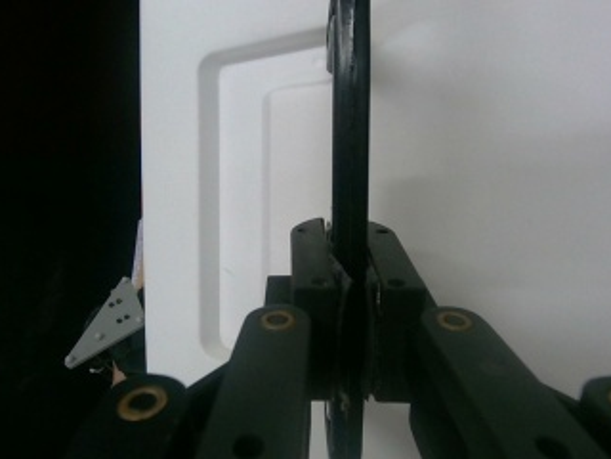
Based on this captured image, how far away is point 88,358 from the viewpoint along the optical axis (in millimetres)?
361

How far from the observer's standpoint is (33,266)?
3.676ft

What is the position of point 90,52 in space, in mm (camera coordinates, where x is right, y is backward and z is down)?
(-559, -1069, -460)

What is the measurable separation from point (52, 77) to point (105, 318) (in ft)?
3.016

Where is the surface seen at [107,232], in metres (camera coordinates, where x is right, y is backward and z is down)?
(-0.605, -1.264, 0.009)

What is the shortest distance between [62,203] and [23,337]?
38.3 cm

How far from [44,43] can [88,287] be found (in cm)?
68.2

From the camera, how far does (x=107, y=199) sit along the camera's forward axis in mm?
1235

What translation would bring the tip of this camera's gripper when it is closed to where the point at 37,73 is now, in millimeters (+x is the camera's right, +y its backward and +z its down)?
(-666, -893, -388)

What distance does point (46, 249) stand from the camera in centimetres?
113.8

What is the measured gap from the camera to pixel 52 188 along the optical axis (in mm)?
1113

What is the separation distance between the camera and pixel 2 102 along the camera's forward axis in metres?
0.976

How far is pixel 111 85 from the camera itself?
113.8 centimetres

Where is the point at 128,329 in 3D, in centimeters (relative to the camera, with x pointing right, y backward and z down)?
(-16.0, -37.3, 9.1)

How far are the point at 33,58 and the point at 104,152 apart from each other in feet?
0.931

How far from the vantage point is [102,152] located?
3.879ft

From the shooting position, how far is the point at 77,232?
119.7 cm

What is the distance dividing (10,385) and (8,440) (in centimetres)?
15.8

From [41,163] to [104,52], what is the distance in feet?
1.104
